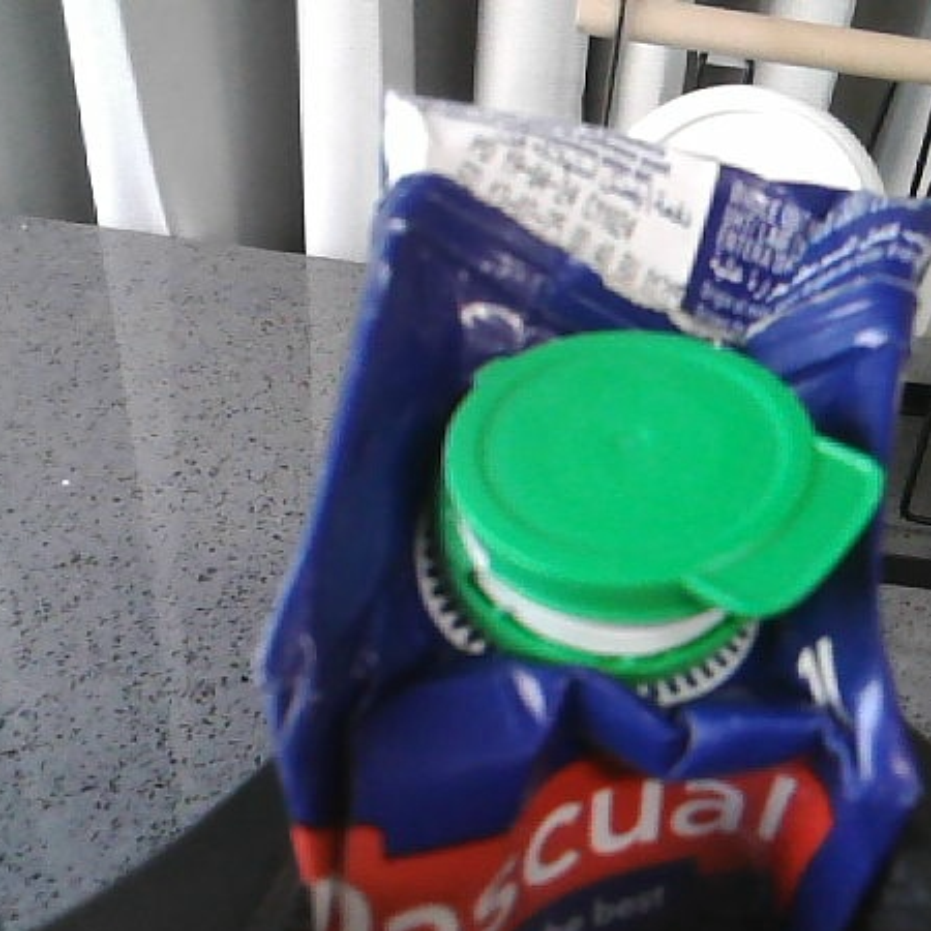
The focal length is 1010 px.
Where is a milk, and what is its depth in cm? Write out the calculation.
Position in the image: (574, 725)
Opposite edges: (305, 541), (878, 575)
Apparent size = √((878 - 305)² + (575 - 541)²) = 574 px
Real size ≈ 4.1 cm
Distance from the camera = focal length · real size / apparent size = 1010 · 4.1 / 574 = 7.2 cm
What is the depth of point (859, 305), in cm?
8.3
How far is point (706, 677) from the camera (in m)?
0.076
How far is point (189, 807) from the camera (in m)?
0.270
